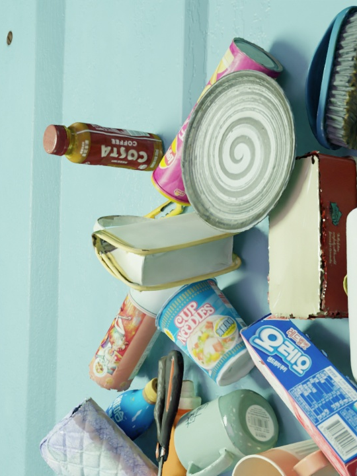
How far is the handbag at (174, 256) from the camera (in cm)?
77.2
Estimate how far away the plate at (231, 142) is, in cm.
67.2
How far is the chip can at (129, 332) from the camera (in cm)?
85.0
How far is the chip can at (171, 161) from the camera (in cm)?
75.9
